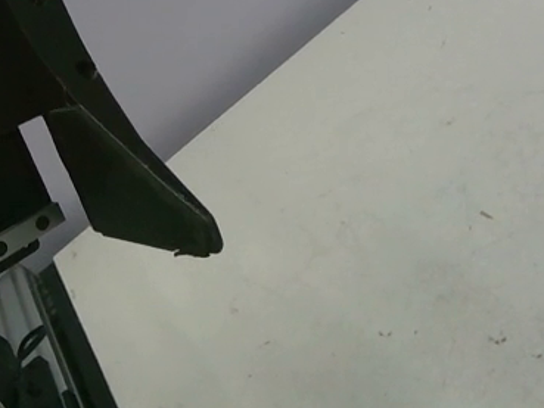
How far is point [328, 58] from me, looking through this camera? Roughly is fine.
~677 millimetres
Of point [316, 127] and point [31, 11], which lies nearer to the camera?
point [31, 11]
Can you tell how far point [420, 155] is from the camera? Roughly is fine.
~527 millimetres
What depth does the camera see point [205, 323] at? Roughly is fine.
~521 millimetres
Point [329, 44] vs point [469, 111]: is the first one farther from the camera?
yep
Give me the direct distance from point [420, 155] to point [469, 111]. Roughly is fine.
~59 millimetres
